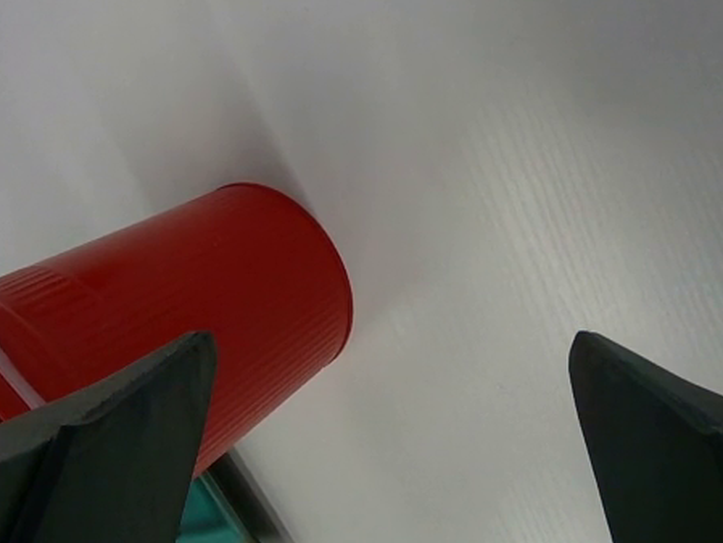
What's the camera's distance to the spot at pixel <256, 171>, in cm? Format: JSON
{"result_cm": 30}
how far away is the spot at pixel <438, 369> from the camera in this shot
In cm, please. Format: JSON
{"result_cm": 29}
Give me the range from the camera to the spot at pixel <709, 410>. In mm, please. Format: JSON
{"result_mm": 91}
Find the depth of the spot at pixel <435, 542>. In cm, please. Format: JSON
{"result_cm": 34}
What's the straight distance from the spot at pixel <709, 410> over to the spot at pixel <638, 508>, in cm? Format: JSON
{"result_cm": 3}
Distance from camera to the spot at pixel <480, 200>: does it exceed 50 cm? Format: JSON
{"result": false}
